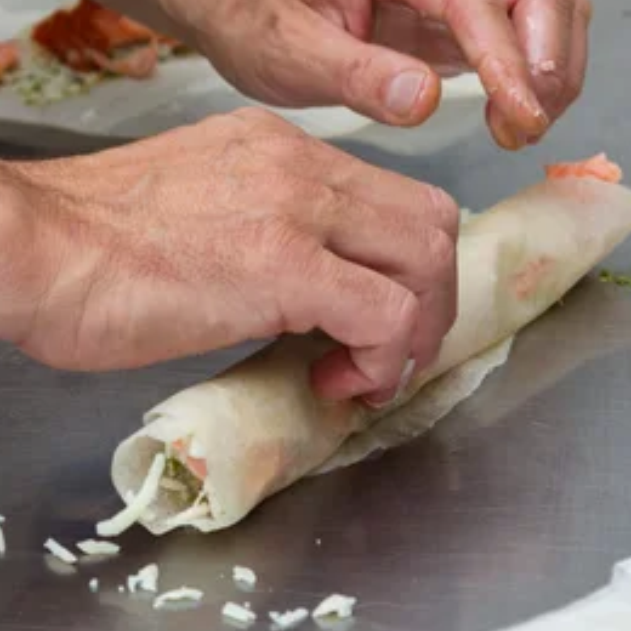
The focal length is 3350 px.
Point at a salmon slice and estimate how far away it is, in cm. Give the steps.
Pixel: (98, 40)
Edge pixels: (37, 25), (156, 54)
Apparent size = √((156 − 37)² + (54 − 25)²) = 122 px
Real size ≈ 4.8 cm
Distance from the camera = focal length × real size ÷ apparent size = 3350 × 4.8 ÷ 122 = 131.8 cm
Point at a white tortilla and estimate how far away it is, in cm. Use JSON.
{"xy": [93, 107], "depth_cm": 128.8}
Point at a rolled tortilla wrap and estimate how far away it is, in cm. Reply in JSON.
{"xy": [309, 430], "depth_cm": 103.6}
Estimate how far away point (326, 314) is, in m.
1.019
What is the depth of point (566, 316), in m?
1.116
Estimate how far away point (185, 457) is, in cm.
101.6
